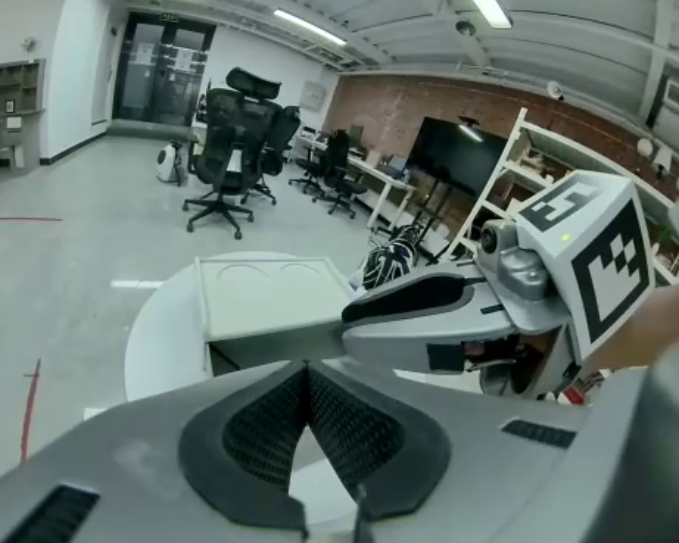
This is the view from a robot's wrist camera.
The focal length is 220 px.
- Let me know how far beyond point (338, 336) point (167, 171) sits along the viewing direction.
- 1.43 m
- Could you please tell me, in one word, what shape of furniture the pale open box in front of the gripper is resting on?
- Table
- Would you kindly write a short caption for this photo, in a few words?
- Robot grippers at work in an office
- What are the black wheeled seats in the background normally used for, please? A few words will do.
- Sitting at a desk
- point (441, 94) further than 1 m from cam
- yes
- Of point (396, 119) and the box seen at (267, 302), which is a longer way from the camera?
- point (396, 119)
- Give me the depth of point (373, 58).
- 3.01 m
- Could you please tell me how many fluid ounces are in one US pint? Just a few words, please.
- 16 US fluid ounces
